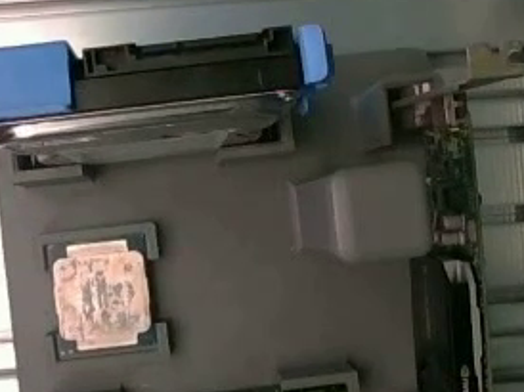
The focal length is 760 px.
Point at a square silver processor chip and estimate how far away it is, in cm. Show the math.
Position in the image: (102, 289)
Edges: (96, 244), (106, 346)
Size in the image = √((106 − 96)² + (346 − 244)²) = 102 px
Real size ≈ 4.8 cm
Distance from the camera = focal length × real size ÷ size in the image = 760 × 4.8 ÷ 102 = 35.8 cm
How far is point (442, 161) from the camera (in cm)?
31.8
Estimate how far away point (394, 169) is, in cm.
23.0
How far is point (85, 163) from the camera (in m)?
0.331
